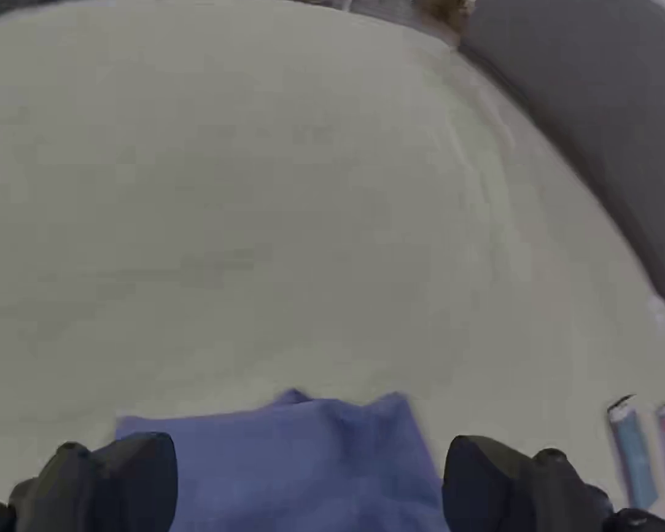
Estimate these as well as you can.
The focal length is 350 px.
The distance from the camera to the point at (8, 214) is 11 in.
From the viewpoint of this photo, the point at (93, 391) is 9 in away.
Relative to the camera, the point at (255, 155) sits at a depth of 16 in.
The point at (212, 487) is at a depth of 8 in.
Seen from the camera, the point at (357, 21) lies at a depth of 38 in.
